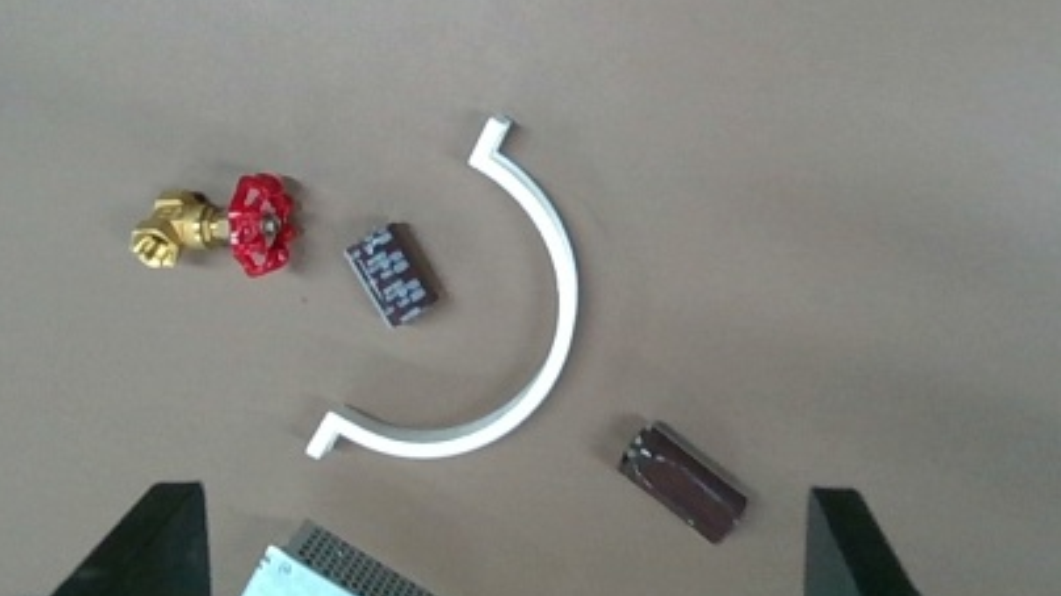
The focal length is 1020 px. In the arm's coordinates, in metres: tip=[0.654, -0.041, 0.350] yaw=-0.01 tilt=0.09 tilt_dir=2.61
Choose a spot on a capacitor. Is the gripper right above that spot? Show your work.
Capacitor: at (395, 274)
Where the gripper would land: (605, 247)
Gap right in the image: about -0.103 m
Gap up in the image: about -0.008 m
Image right, in the arm's axes = (cos(yaw), sin(yaw)) = (cos(-0.01), sin(-0.01)) = (1.000, -0.010)
Image up, in the arm's axes = (-sin(yaw), cos(yaw)) = (0.010, 1.000)
Move = gap right * image right + gap up * image up = -0.103 * (1.000, -0.010) + (-0.008) * (0.010, 1.000) = (-0.103, -0.007) m
Goal = tip + move = (0.654, -0.041) + (-0.103, -0.007) = (0.551, -0.048) m
Length of the move = sqrt((-0.103)^2 + (-0.007)^2) = 0.103 m
Lined up (within 0.02 m)? 0.103 >= 0.02, so no
